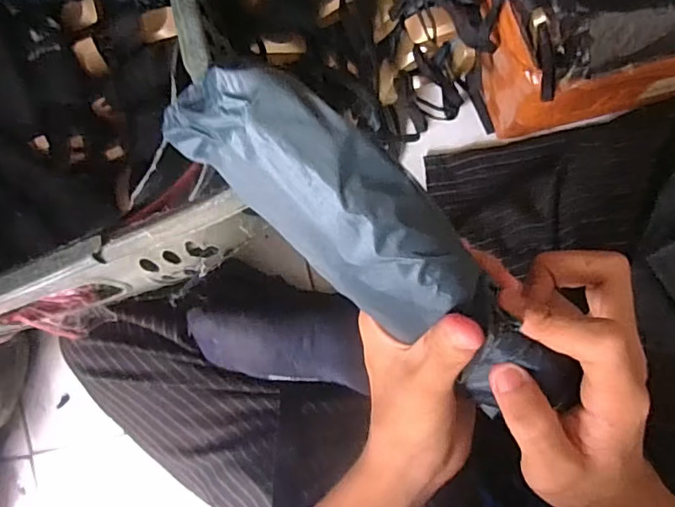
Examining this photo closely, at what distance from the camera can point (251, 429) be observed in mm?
543

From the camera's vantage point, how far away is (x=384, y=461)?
26.8 centimetres

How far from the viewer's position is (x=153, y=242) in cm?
32.5

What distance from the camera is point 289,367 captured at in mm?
531

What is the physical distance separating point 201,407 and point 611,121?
483 millimetres

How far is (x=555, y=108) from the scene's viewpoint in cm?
47.6

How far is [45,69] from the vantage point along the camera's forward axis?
0.57m

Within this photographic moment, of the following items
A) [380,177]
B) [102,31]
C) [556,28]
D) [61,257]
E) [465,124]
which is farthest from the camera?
[465,124]

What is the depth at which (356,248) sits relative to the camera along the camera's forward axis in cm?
21.5

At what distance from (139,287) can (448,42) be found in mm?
338

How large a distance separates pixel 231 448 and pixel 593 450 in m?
0.38

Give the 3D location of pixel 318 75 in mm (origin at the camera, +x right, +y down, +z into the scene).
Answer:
(-17, -160, 499)

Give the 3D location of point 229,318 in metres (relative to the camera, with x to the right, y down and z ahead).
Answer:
(-0.102, 0.061, 0.520)

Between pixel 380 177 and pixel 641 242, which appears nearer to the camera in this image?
pixel 380 177

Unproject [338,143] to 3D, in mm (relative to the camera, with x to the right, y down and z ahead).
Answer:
(0, -40, 200)

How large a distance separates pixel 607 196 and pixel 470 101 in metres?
0.19

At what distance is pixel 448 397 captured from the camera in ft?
0.79

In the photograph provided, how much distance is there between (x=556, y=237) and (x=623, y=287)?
0.872 feet

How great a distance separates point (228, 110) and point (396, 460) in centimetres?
17.6

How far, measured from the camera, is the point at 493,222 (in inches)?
20.42

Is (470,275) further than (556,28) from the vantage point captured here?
No

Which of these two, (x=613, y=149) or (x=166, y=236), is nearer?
(x=166, y=236)

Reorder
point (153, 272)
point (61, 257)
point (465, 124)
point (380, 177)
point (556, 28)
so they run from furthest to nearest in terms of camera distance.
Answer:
point (465, 124) → point (556, 28) → point (153, 272) → point (61, 257) → point (380, 177)
